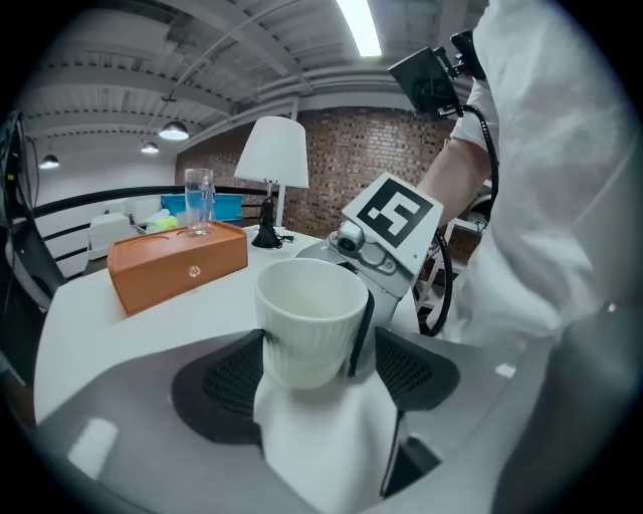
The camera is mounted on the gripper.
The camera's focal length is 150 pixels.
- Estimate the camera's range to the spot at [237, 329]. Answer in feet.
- Approx. 0.5 feet
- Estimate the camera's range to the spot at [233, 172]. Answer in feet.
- Approx. 9.1 feet
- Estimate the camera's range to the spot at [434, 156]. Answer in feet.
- Approx. 4.8 feet
